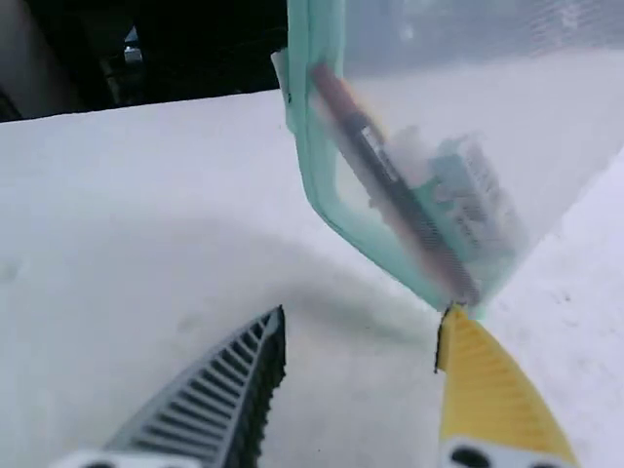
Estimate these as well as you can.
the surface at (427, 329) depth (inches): 11.4
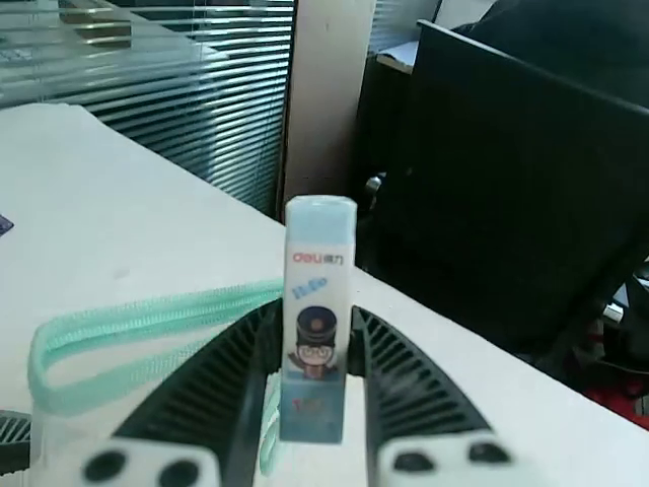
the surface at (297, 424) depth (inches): 5.0
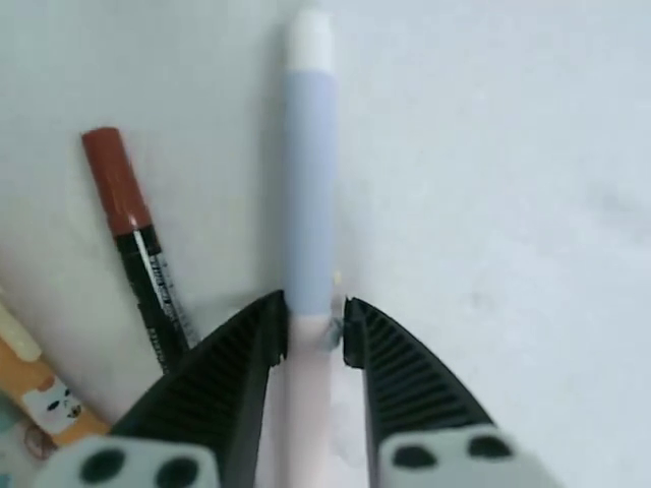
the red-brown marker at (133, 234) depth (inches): 5.2
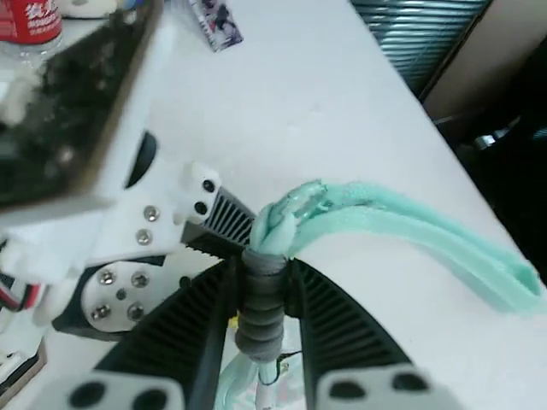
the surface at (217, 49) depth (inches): 18.3
